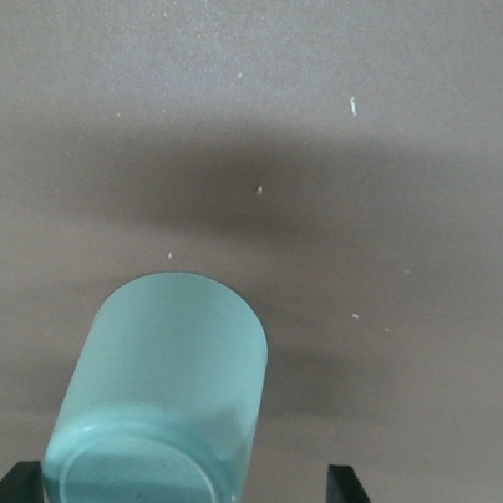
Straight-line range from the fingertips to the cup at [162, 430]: 5.4 centimeters.
